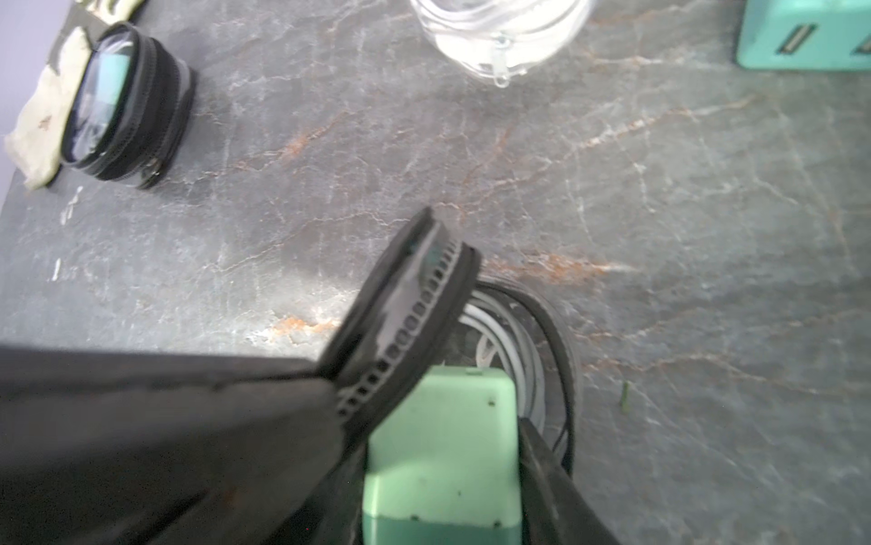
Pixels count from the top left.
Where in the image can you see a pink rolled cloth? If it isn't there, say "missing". missing
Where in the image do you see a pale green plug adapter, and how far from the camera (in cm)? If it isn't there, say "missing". (442, 453), 7.3 cm
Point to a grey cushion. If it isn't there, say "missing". missing
